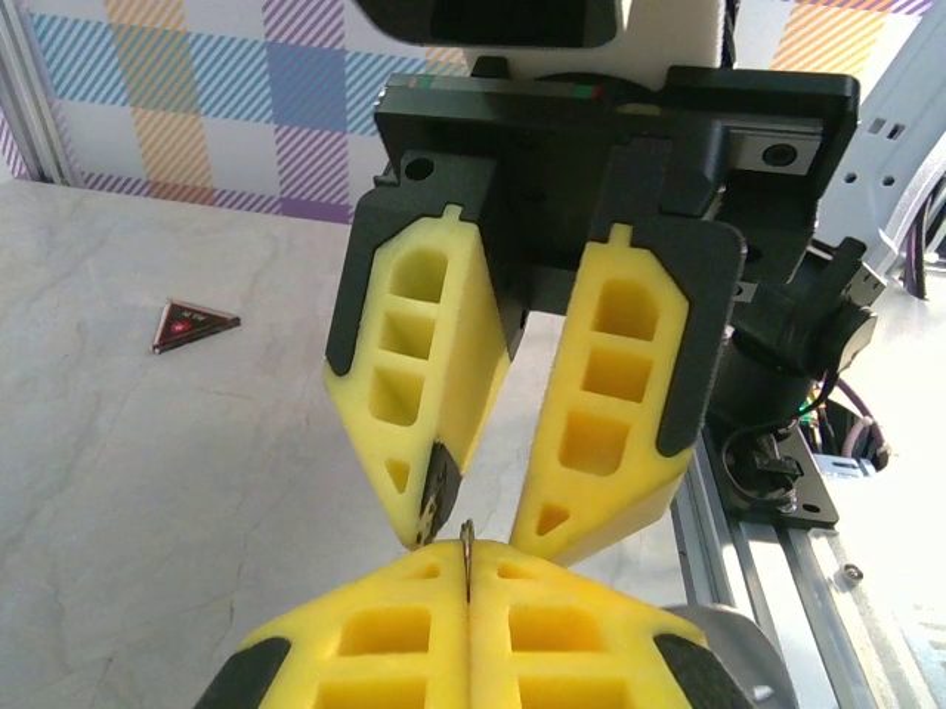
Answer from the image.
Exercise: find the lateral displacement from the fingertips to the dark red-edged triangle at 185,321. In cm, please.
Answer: 22.5 cm to the left
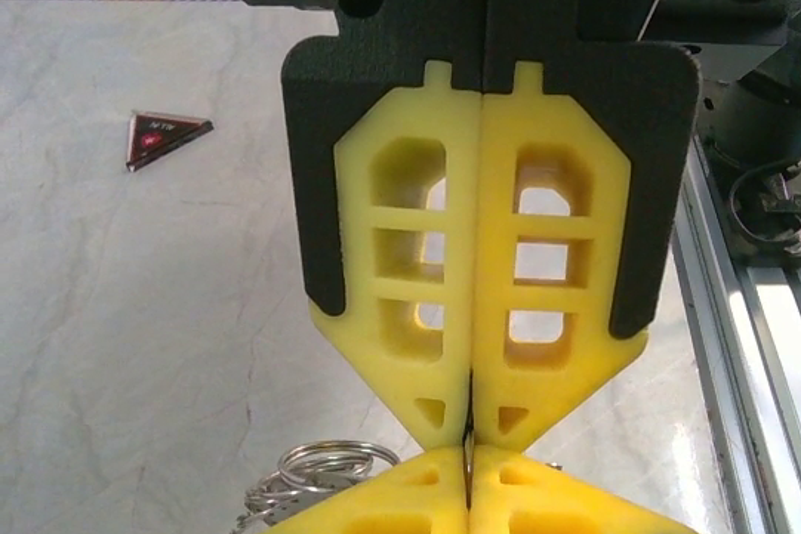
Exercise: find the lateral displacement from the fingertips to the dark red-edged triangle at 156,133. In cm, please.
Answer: 23.6 cm to the left
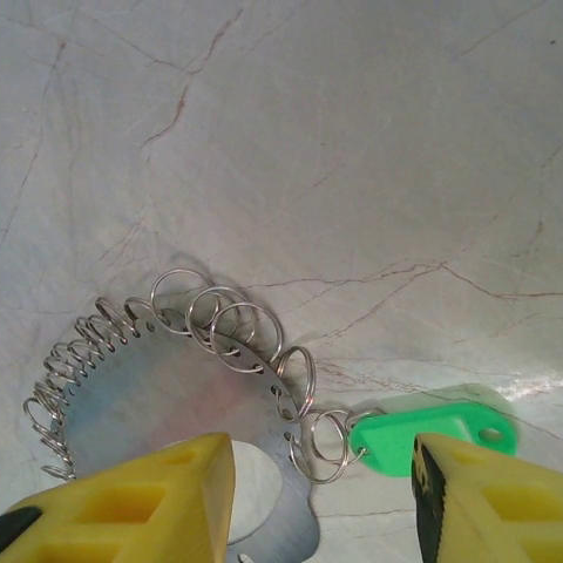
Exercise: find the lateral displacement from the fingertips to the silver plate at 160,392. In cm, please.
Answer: 6.5 cm to the left
